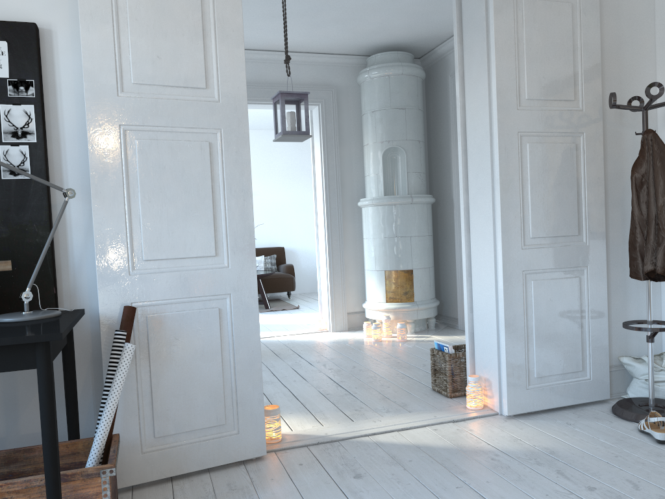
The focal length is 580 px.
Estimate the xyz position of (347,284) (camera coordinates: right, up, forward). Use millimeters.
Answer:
(153, -259, 6012)

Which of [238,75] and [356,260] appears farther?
[356,260]

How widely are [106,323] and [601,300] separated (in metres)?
2.53

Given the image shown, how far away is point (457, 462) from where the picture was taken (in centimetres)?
248

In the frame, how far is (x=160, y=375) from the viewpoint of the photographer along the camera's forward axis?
2399 mm

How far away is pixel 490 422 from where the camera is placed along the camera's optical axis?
2971 millimetres

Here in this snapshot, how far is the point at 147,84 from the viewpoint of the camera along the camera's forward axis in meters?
2.36

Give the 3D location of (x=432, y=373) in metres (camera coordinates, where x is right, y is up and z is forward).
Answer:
(0.63, -0.71, 3.61)

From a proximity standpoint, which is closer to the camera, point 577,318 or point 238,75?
point 238,75

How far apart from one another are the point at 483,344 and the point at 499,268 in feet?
1.56

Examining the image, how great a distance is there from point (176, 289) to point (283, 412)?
4.01 ft

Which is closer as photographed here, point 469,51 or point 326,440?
point 326,440

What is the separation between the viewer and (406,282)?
554 cm

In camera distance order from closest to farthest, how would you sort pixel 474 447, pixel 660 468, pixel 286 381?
pixel 660 468
pixel 474 447
pixel 286 381

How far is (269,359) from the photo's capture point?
475 cm

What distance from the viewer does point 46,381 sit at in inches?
67.9

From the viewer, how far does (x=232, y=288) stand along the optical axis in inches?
99.6

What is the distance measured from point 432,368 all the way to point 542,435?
943mm

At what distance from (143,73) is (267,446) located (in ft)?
5.79

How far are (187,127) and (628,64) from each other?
251cm

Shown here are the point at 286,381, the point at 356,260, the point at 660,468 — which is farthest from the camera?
the point at 356,260

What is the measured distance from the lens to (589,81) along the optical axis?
310 cm

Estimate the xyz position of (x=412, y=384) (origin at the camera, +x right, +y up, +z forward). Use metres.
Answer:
(0.52, -0.82, 3.76)
